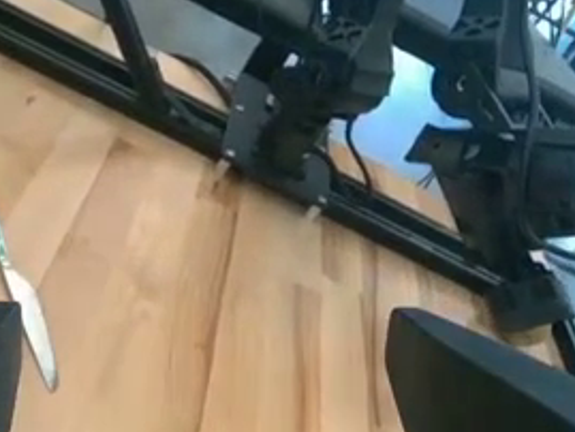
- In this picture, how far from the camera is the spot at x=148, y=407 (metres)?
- 0.452 m.
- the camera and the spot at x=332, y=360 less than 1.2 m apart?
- Yes.
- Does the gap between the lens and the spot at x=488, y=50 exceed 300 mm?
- Yes.
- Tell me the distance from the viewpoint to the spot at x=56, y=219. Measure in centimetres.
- 53.6 cm.
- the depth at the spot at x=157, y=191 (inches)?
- 25.0 in.
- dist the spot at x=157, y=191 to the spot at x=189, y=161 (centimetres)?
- 7.7 cm.
